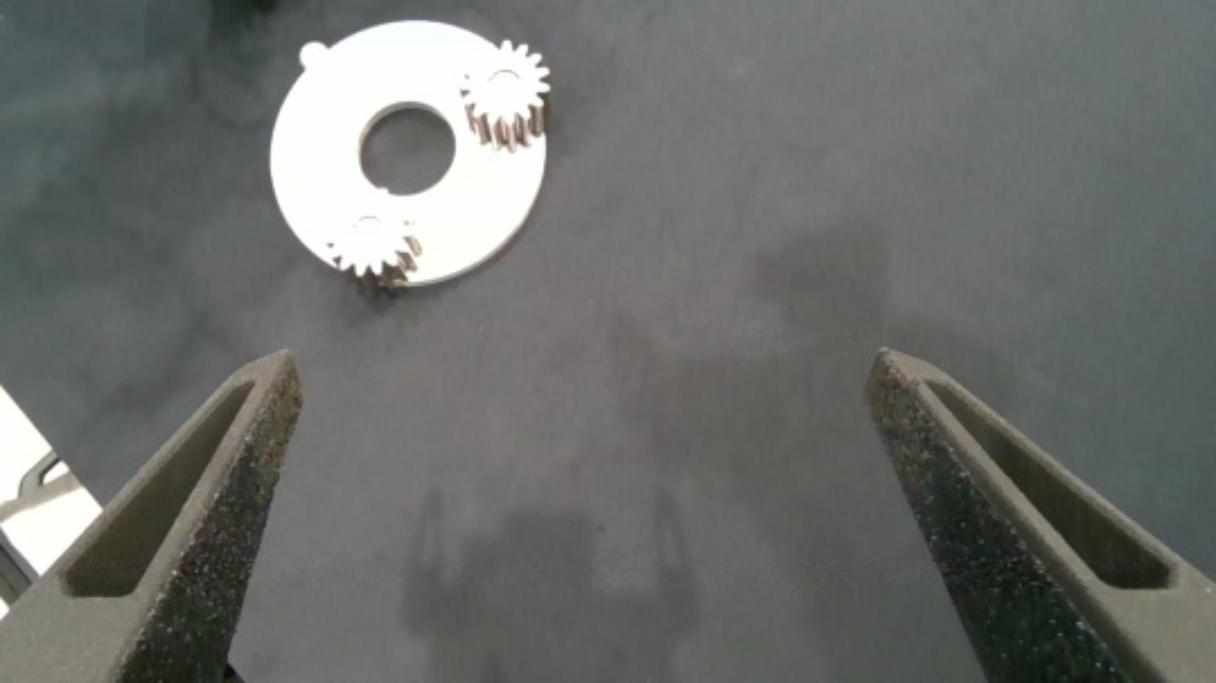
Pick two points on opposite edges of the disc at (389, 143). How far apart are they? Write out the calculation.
Actual size ~ 13.6 cm
Endpoints: (281, 115), (540, 184)
Apparent size = sqrt((540 - 281)**2 + (184 - 115)**2) = 268 px
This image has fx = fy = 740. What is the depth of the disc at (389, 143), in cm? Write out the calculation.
Distance from the camera = focal length * actual size / apparent size = 740 * 13.6 / 268 = 37.6 cm
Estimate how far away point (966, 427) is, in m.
0.11
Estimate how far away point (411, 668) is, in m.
0.34
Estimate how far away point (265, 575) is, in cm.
34.6
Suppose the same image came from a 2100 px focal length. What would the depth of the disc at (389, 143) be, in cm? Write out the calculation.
Distance from the camera = focal length * actual size / apparent size = 2100 * 13.6 / 268 = 106.6 cm
